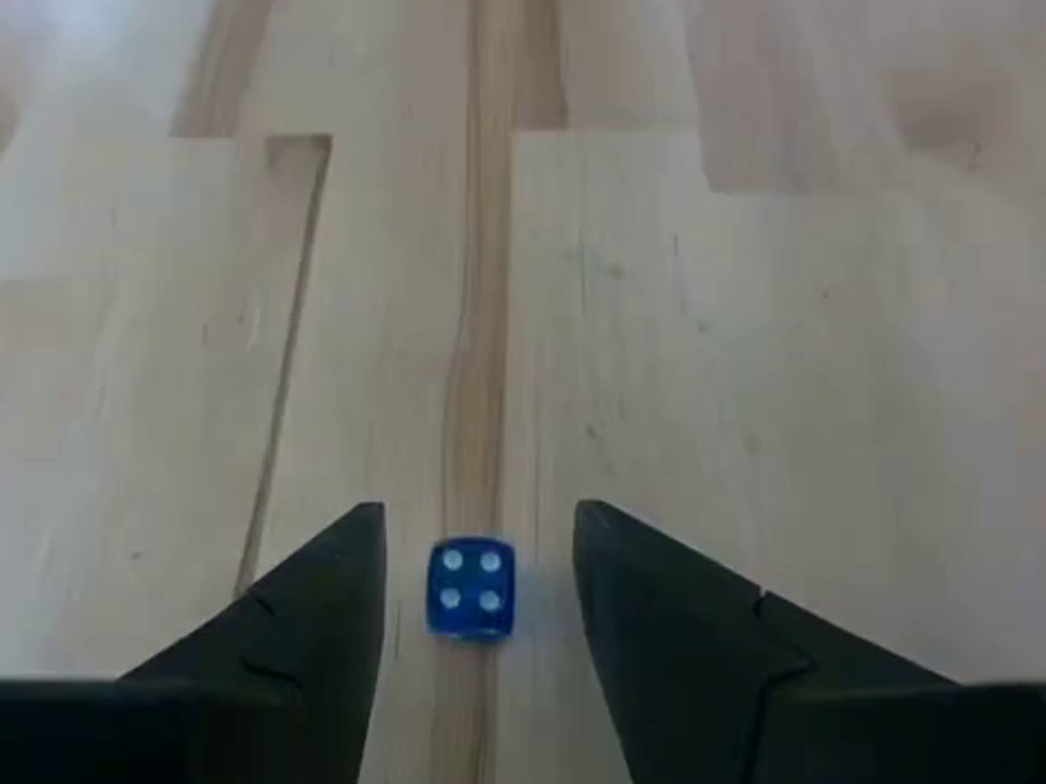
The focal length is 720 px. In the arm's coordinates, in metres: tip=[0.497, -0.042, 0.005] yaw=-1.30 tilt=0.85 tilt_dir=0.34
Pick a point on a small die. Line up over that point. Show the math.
Small die: pixel (474, 589)
Going straight down, the gripper lands at: (486, 547)
Error right in the image ≈ -0.002 m
Error up in the image ≈ -0.007 m
Image right, in the arm's axes = (cos(yaw), sin(yaw)) = (cos(-1.30), sin(-1.30)) = (0.267, -0.964)
Image up, in the arm's axes = (-sin(yaw), cos(yaw)) = (0.964, 0.267)
Move = error right × image right + error up × image up = -0.002 × (0.267, -0.964) + (-0.007) × (0.964, 0.267) = (-0.007, 0.000) m
Target = tip + move = (0.497, -0.042) + (-0.007, 0.000) = (0.490, -0.042) m
Length of the move = √((-0.007)² + 0.000²) = 0.007 m
Already lined up (within 0.02 m)? 0.007 < 0.02, so yes
